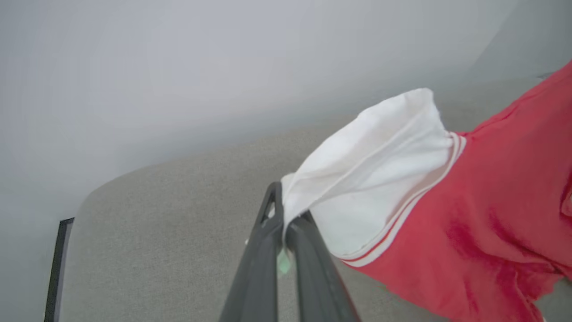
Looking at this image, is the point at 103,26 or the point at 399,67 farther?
the point at 399,67

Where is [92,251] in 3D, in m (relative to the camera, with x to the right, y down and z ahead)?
(-0.300, 0.152, 0.322)

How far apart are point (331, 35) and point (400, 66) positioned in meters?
0.208

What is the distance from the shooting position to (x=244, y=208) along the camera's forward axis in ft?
1.108

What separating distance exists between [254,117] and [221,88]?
0.112 meters

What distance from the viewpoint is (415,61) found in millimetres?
496

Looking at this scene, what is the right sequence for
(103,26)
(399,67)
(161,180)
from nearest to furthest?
(103,26), (161,180), (399,67)

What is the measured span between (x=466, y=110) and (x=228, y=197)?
464 millimetres

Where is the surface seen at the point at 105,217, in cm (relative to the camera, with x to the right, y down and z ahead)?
(-30.2, 10.9, 35.3)

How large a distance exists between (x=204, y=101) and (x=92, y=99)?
19.3 centimetres

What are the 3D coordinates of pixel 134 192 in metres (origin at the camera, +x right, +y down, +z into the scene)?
(-0.265, 0.069, 0.374)

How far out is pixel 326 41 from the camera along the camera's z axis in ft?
1.327

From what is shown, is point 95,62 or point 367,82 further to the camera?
point 367,82

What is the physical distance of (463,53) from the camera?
1.676ft

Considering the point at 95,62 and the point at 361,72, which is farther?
the point at 361,72

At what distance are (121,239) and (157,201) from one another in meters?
0.073

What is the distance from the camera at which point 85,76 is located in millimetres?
344

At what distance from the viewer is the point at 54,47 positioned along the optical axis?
29.5cm

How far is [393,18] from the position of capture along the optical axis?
1.299 feet

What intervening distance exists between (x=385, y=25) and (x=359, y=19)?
62 millimetres

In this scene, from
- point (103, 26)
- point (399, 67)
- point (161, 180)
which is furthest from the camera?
point (399, 67)

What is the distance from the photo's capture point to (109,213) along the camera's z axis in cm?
35.6

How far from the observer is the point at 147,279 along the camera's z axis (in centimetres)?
29.3
